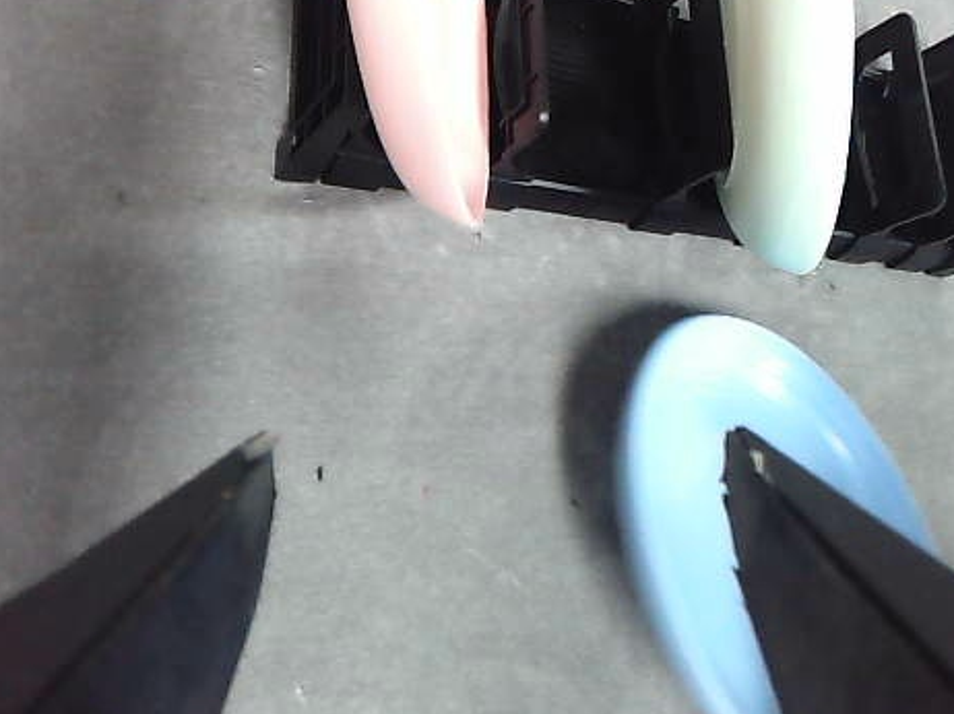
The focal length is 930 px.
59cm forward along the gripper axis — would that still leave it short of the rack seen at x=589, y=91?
No.
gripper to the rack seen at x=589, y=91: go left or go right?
Right.
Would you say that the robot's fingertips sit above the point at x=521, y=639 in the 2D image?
Yes.
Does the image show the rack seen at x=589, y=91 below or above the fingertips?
Above.
